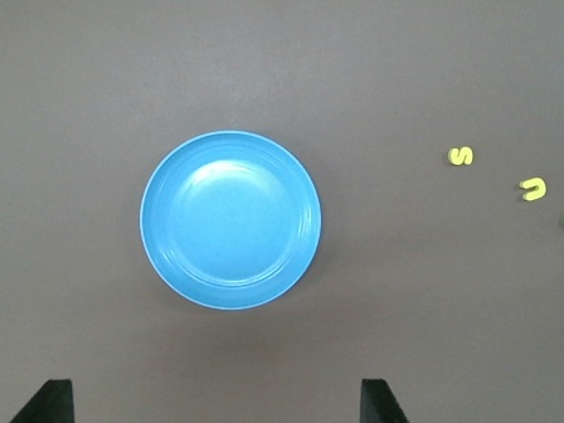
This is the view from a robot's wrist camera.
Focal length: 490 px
Estimate how far from the lens the surface at [47, 387] is.
Approx. 137 millimetres
Tell me the distance between the surface at [86, 272] and the surface at [67, 286].
Approx. 28 millimetres
camera to the surface at [67, 286] distance pls
Approx. 551 millimetres
From where this photo was taken, how far away is the surface at [492, 207]?
Approx. 571 millimetres
What's the spatial distance between the surface at [437, 38] and the surface at [492, 207]?
Approx. 200 millimetres
Is the separation between the surface at [86, 272] and the camera under 310 millimetres? (Y/N)
N
